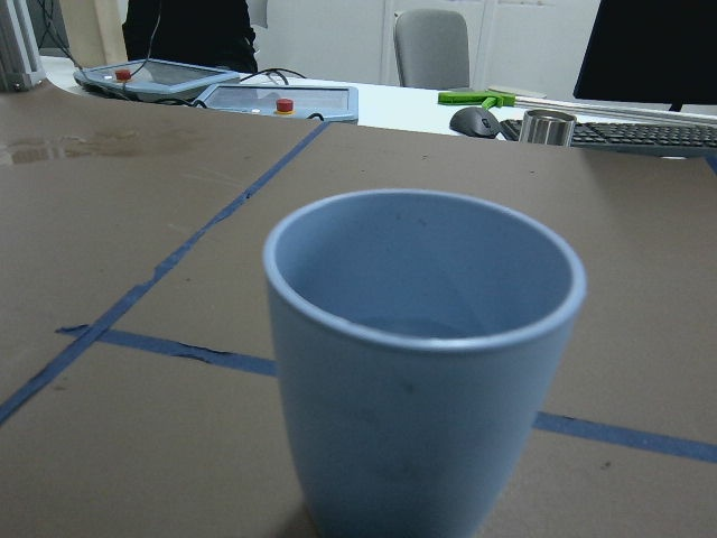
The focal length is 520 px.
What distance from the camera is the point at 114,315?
0.27 m

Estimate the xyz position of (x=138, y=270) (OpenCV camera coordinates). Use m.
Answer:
(-0.134, 0.002, 0.314)

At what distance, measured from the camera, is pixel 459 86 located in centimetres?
175.7

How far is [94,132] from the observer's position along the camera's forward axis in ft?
1.76

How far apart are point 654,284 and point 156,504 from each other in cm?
29.9

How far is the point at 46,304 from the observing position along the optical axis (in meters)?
0.28

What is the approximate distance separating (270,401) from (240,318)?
64 mm

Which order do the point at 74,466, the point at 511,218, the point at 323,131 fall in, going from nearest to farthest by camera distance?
the point at 511,218, the point at 74,466, the point at 323,131

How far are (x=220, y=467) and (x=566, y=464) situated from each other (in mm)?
134

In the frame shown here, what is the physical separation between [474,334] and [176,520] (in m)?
0.12

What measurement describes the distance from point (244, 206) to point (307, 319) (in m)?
0.30

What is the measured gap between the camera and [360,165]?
485 mm

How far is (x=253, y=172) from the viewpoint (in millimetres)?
459

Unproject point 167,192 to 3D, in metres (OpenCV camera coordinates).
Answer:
(-0.154, -0.060, 0.415)

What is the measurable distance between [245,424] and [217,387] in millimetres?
26

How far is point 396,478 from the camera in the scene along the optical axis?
13.0 centimetres

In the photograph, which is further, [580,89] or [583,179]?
[580,89]

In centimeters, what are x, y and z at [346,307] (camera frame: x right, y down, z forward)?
(-0.4, 1.4, 17.3)

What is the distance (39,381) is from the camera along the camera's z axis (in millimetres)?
230

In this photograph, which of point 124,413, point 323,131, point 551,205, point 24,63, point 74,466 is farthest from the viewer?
point 24,63

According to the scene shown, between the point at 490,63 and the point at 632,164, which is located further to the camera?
the point at 490,63

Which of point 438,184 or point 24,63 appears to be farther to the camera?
point 24,63

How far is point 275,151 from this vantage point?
19.96 inches
